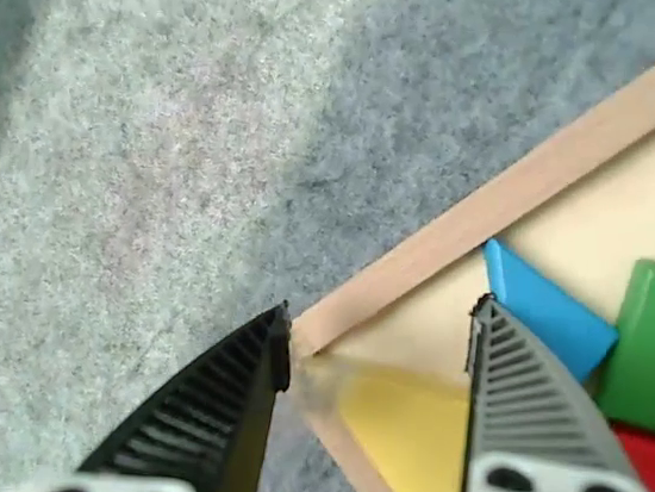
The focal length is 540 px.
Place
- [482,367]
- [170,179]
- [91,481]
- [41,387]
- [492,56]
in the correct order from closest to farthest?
[91,481] < [482,367] < [492,56] < [170,179] < [41,387]

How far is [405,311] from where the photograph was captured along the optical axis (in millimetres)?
134

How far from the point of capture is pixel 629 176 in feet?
0.376

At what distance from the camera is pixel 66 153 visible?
0.157 m

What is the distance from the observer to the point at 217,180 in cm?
14.5

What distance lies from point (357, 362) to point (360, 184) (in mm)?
46

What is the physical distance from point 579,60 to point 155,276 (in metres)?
0.122

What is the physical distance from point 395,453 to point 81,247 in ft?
0.354

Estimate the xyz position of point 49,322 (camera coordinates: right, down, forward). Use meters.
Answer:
(-0.088, 0.024, 0.170)

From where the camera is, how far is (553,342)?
11.8 cm

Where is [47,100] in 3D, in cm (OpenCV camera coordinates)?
(-8.2, -4.2, 15.6)

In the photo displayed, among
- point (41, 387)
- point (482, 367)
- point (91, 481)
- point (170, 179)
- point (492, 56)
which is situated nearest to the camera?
point (91, 481)

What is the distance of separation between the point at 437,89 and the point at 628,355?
2.80 inches

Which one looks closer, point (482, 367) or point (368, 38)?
point (482, 367)

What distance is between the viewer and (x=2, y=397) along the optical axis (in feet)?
0.595

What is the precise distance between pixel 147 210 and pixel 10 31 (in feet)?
0.219

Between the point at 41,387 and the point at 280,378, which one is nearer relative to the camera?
the point at 280,378

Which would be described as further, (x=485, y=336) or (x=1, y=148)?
(x=1, y=148)

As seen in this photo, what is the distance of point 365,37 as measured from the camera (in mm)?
127

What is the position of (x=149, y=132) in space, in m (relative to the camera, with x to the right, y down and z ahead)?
(-0.049, -0.031, 0.148)

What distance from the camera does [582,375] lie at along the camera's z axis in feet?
0.384

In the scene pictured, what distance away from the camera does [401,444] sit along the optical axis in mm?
132

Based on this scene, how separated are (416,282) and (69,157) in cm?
10.7
